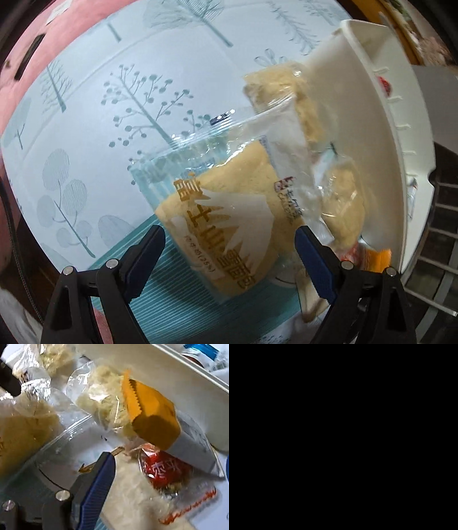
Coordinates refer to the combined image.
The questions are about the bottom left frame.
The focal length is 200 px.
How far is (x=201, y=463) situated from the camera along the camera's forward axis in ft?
0.545

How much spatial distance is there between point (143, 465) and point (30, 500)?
11.8 centimetres

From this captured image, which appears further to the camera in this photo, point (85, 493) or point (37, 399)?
point (37, 399)

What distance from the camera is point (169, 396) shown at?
0.642ft

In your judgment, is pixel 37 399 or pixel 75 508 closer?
pixel 75 508

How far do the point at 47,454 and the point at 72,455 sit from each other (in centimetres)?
2.7

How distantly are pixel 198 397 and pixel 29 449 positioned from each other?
167 mm

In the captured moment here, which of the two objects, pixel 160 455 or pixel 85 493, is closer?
pixel 85 493

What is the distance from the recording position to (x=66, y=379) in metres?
0.248

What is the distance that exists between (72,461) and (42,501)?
53 mm

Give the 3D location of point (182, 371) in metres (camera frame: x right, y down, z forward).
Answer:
(0.056, -0.055, 0.156)

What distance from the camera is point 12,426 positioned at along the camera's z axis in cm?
18.6

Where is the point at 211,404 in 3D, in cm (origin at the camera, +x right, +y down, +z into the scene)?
(8.3, -2.7, 15.8)

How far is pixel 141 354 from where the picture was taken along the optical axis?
179mm

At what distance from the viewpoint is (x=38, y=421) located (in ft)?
0.628

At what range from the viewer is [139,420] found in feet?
0.386

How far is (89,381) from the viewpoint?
0.704ft
